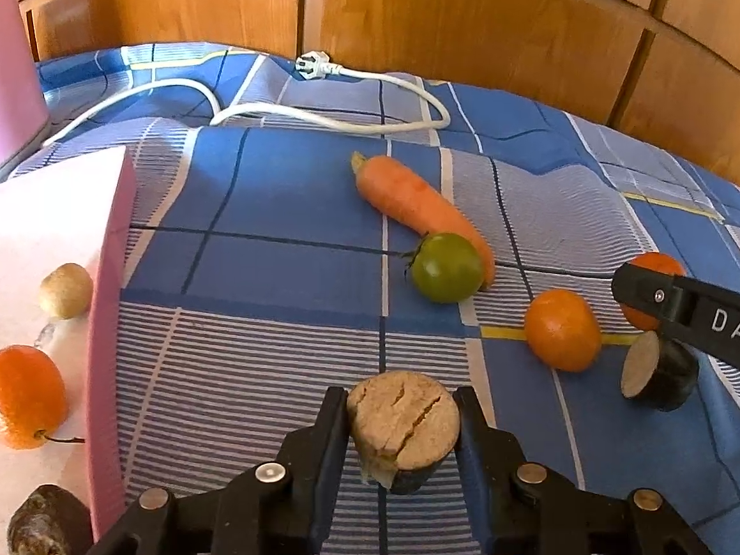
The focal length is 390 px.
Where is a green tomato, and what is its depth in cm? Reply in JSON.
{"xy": [445, 268], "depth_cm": 17.3}
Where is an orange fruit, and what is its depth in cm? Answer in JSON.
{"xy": [562, 332], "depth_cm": 15.8}
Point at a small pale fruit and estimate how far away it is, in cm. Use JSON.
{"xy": [66, 291], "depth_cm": 12.6}
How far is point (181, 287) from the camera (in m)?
0.166
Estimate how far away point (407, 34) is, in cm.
34.7
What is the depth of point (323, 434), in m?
0.094
